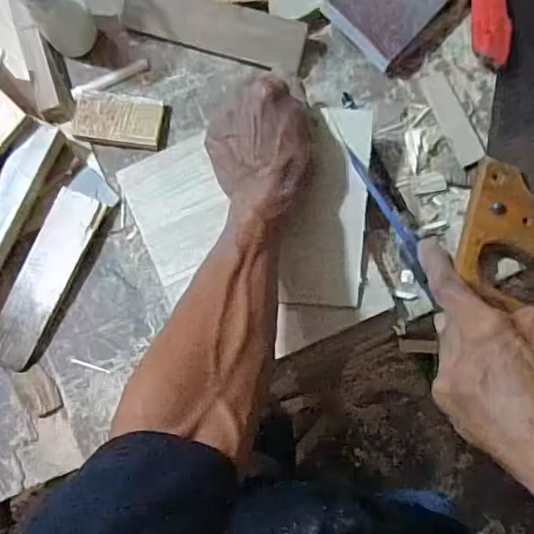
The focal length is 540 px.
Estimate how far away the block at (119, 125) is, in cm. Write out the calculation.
Opposite edges: (72, 116), (166, 129)
Real size: about 8.6 cm
Size in pixels = sqrt((166 - 72)^2 + (129 - 116)^2) = 95 px
Depth = focal length * real size / size in pixels = 540 * 8.6 / 95 = 48.9 cm
